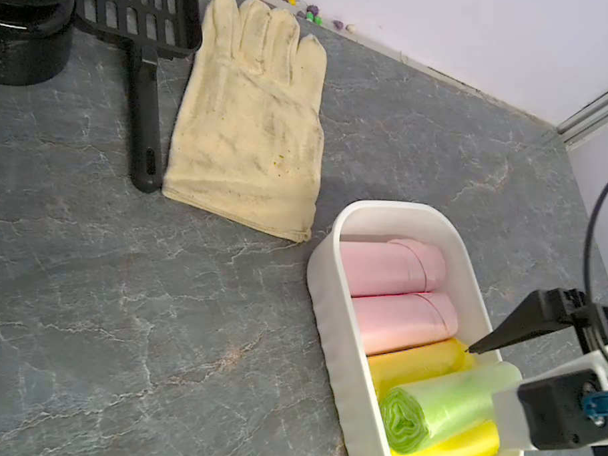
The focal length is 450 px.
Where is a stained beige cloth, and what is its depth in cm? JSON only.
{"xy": [244, 164], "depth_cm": 39.8}
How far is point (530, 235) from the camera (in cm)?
65.8
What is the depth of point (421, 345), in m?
0.405
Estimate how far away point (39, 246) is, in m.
0.291
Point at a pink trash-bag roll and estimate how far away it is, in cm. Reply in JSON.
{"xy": [409, 320], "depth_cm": 39.5}
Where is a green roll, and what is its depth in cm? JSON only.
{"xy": [431, 408], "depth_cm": 33.7}
